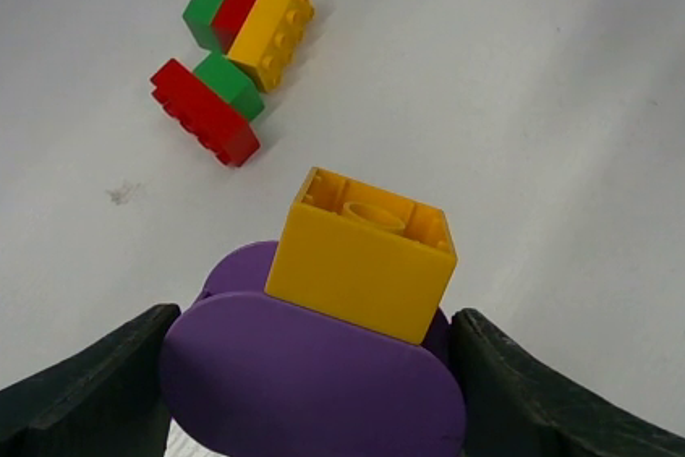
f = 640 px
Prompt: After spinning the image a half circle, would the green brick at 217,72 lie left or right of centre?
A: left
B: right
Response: B

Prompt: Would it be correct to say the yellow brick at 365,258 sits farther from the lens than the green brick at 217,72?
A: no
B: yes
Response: A

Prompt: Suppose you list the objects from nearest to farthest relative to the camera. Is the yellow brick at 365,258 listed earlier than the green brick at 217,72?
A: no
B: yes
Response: B

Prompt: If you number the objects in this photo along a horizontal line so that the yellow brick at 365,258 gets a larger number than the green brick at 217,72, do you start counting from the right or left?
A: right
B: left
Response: B

